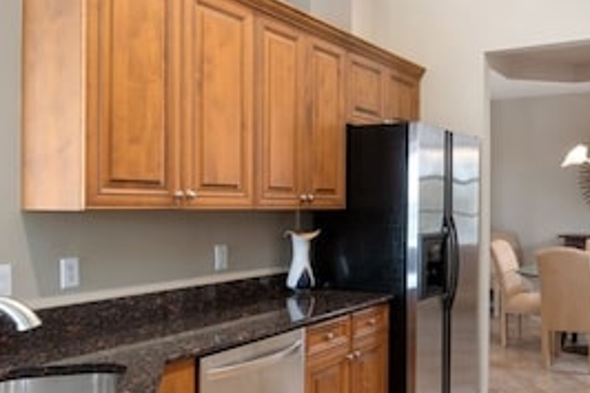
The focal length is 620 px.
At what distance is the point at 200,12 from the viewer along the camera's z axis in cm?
264

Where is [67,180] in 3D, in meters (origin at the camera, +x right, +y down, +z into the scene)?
(-0.73, -0.05, 2.27)

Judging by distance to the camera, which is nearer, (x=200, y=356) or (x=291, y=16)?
(x=200, y=356)

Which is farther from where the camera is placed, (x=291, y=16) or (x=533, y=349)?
(x=533, y=349)

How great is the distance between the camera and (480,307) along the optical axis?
3.84m

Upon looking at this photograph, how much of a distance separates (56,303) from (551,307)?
12.1 ft

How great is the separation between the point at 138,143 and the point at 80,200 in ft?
0.96

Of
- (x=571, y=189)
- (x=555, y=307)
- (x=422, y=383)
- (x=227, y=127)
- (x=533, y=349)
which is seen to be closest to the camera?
(x=227, y=127)

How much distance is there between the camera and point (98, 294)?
2.62m

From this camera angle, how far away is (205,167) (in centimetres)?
266

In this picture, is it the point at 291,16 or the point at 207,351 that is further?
the point at 291,16

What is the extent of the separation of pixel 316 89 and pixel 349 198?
62 cm

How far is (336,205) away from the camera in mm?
3360

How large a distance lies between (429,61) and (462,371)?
2065 mm

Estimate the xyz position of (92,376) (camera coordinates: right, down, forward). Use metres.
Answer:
(-0.59, 0.55, 2.03)

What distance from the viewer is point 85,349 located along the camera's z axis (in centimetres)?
225

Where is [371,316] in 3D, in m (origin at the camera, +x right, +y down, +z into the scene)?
(0.40, 0.61, 3.14)

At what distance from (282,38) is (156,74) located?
81 cm

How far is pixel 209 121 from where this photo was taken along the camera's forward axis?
8.80 ft

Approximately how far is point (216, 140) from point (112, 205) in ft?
1.86

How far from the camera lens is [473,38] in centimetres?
401

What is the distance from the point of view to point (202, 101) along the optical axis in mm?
2651

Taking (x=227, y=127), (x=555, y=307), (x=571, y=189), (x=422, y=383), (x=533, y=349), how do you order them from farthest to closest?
(x=571, y=189) → (x=533, y=349) → (x=555, y=307) → (x=422, y=383) → (x=227, y=127)
